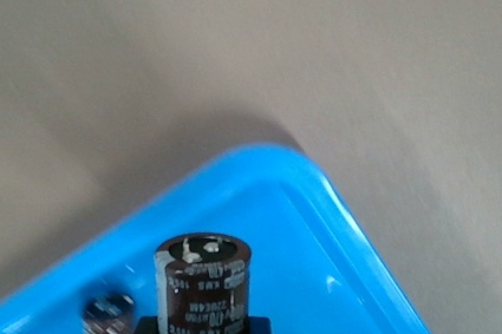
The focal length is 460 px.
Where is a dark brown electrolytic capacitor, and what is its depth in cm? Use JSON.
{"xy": [108, 316], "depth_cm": 24.5}
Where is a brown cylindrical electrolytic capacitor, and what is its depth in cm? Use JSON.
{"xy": [202, 267], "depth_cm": 13.1}
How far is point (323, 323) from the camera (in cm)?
26.5
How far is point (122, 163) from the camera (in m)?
0.244
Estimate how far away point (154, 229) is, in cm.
21.9
